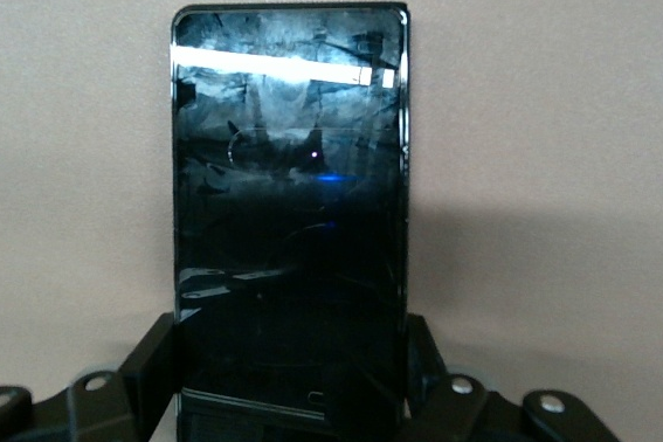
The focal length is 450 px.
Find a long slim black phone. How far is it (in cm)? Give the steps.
Pixel: (290, 94)
Edge pixels: (174, 225), (406, 225)
Span in pixels = 406 - 174 = 232 px
True span ≈ 7.0 cm
Depth = focal length * true span / span in pixels = 450 * 7.0 / 232 = 13.6 cm
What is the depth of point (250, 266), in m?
0.137
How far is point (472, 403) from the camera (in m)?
0.103
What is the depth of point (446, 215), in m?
0.146
